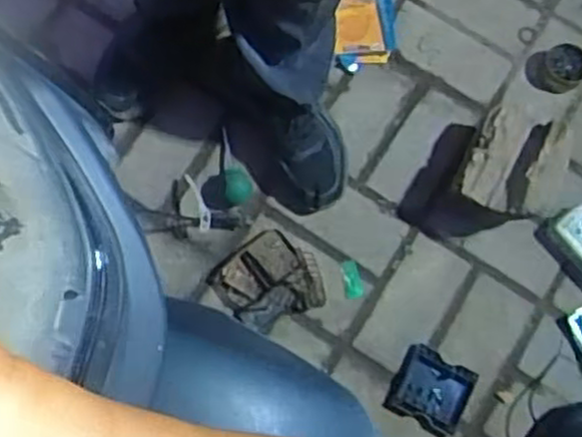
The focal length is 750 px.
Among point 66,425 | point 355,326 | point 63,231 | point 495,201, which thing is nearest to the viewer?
point 66,425

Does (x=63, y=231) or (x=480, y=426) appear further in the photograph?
(x=480, y=426)

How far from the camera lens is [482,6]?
114.1 cm

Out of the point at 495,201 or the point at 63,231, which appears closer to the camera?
the point at 63,231

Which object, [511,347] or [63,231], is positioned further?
[511,347]

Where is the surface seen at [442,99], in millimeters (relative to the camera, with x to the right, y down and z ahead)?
(220, -175, 1102)

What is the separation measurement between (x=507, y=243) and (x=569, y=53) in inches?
11.48

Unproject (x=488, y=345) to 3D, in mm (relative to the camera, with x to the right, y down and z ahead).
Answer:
(257, 164, 1011)

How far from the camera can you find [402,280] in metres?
1.028

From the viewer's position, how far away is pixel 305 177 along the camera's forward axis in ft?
3.255

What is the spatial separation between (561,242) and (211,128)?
0.500 metres

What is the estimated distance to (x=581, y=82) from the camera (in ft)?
3.616

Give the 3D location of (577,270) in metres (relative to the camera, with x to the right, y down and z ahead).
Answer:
(0.382, 0.067, 1.035)

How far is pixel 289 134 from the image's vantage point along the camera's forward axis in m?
0.964

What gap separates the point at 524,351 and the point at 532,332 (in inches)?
1.09

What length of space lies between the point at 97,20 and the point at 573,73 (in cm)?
68.6

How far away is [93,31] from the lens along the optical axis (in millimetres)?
1032

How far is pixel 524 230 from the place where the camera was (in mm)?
1085

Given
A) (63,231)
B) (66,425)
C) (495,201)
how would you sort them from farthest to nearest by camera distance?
1. (495,201)
2. (63,231)
3. (66,425)

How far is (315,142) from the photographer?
38.93 inches

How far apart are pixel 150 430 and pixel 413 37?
95.3cm

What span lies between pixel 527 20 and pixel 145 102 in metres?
0.586

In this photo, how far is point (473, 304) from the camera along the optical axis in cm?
102.6
